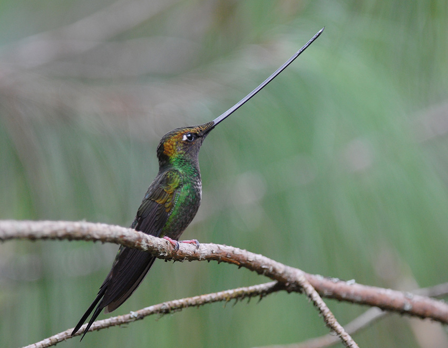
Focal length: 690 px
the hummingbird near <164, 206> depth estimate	383 mm
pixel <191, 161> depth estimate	407 mm
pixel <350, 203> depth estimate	384 mm
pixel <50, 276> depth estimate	361 mm
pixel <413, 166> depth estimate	372 mm
